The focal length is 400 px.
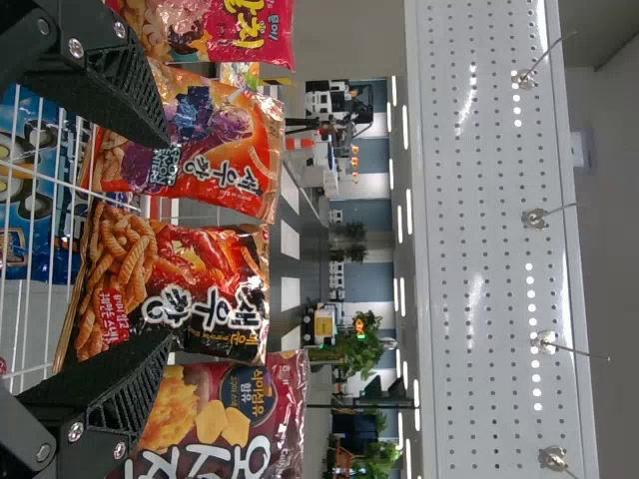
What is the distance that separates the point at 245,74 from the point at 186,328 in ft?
4.285

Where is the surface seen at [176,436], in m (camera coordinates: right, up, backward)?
(-0.147, -0.200, -0.390)

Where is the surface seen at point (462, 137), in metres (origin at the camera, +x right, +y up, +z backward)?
(0.170, 0.123, -0.480)

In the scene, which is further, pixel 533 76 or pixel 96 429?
pixel 533 76

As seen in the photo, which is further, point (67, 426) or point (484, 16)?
point (484, 16)

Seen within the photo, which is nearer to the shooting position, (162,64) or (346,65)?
(162,64)

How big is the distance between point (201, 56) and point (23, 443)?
19.33 inches

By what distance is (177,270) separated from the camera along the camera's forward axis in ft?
1.301

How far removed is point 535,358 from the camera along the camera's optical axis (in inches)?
17.57

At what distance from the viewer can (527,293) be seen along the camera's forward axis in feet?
1.489

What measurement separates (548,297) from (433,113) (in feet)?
0.848

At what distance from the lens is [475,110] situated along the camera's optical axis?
482 mm

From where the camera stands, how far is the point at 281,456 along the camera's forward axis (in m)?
0.453

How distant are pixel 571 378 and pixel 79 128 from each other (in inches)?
25.25

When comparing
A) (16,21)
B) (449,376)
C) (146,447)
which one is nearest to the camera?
(16,21)

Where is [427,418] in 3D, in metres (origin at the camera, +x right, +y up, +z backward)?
(0.119, -0.209, -0.450)

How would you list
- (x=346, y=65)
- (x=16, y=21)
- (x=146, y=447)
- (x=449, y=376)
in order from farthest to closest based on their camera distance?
(x=346, y=65) → (x=449, y=376) → (x=146, y=447) → (x=16, y=21)

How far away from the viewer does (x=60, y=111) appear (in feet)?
1.488

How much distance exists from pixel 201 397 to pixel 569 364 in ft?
1.350

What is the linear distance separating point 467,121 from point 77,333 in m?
0.480

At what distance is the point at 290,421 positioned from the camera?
0.464 m

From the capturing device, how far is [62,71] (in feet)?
0.348

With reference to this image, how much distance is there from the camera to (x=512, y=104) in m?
0.480
